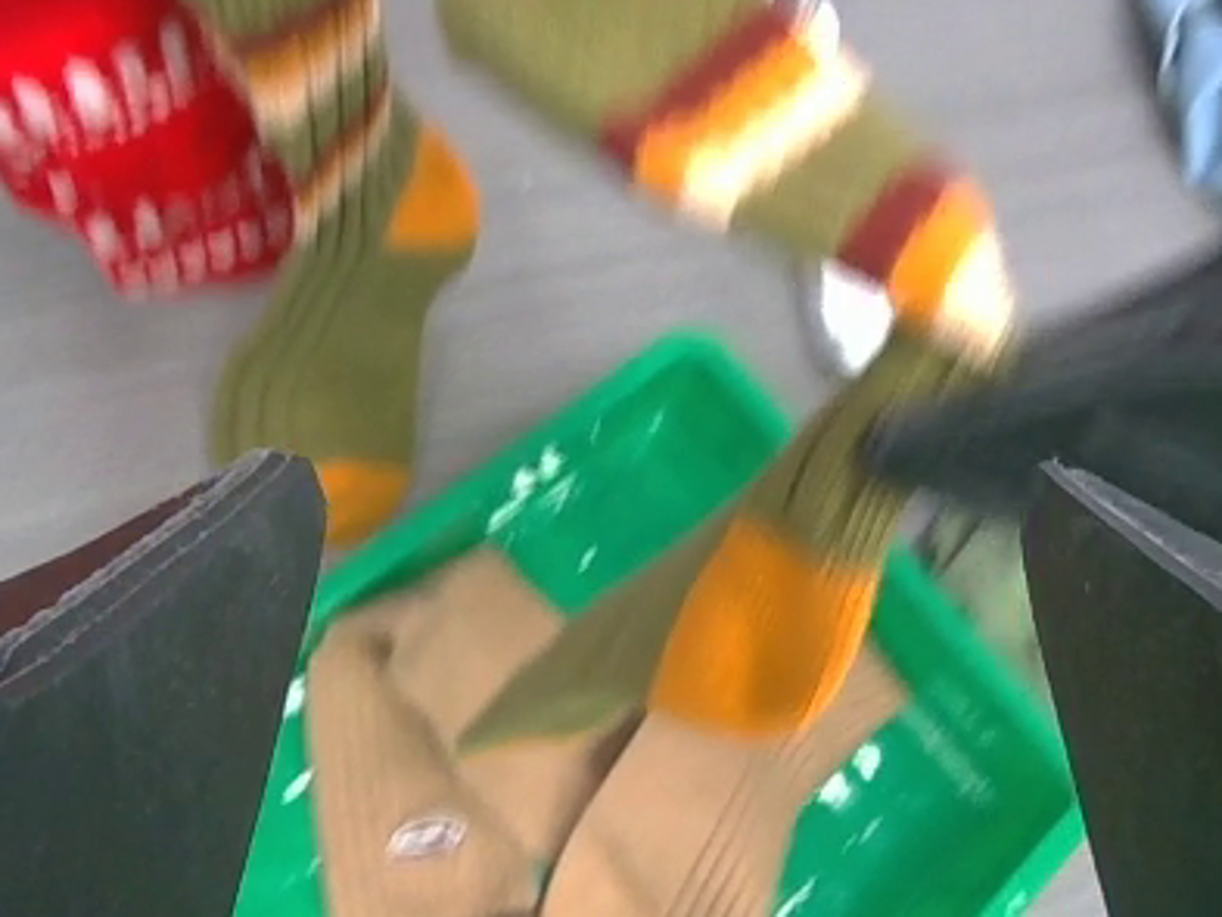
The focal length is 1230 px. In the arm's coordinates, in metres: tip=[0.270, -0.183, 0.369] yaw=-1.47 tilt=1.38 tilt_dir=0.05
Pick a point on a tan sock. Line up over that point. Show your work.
Tan sock: pixel (666, 884)
Where the gripper would land: (447, 825)
Gap right in the picture ≈ 0.078 m
Gap up in the picture ≈ -0.020 m
Picture right, in the arm's axes = (cos(yaw), sin(yaw)) = (cos(-1.47), sin(-1.47)) = (0.101, -0.995)
Picture up, in the arm's axes = (-sin(yaw), cos(yaw)) = (0.995, 0.101)
Move = gap right × picture right + gap up × picture up = 0.078 × (0.101, -0.995) + (-0.020) × (0.995, 0.101) = (-0.012, -0.080) m
Target = tip + move = (0.270, -0.183) + (-0.012, -0.080) = (0.258, -0.263) m
Length of the move = √((-0.012)² + (-0.080)²) = 0.081 m
Lined up already (within 0.02 m)? 0.081 ≥ 0.02, so no
